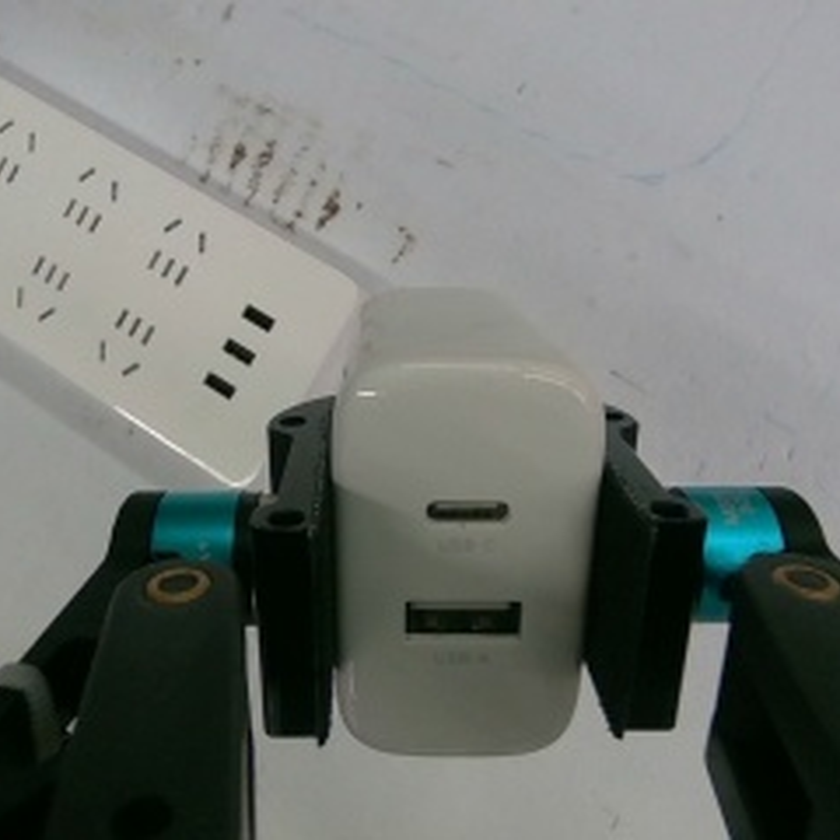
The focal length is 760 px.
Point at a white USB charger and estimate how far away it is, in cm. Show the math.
Pixel: (467, 526)
Opposite edges: (337, 523), (593, 523)
Span in pixels = 593 - 337 = 256 px
Physical span ~ 3.0 cm
Depth = focal length * physical span / span in pixels = 760 * 3.0 / 256 = 8.9 cm
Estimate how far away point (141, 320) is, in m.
0.280
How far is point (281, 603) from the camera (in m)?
0.083
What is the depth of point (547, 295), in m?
0.278
